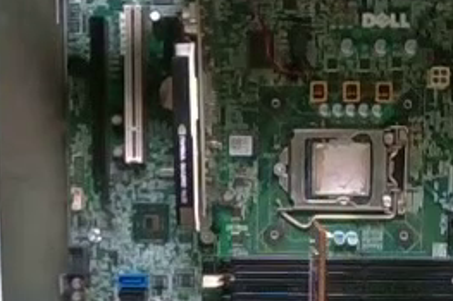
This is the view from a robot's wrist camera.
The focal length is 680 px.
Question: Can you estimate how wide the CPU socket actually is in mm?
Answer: 47 mm

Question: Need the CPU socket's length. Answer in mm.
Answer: 73 mm

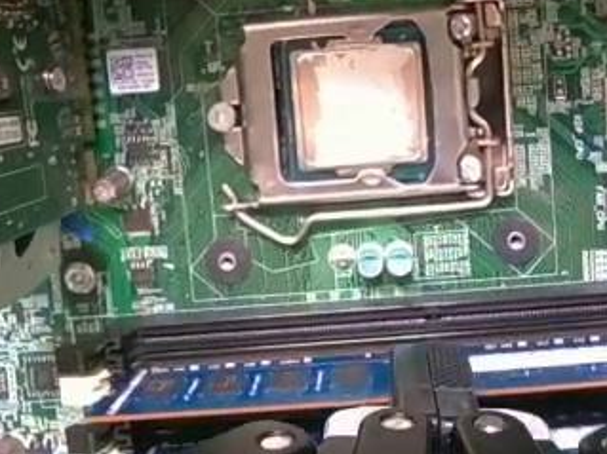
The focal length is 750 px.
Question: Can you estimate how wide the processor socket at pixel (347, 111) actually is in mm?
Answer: 51 mm

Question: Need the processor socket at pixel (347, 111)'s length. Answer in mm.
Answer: 73 mm

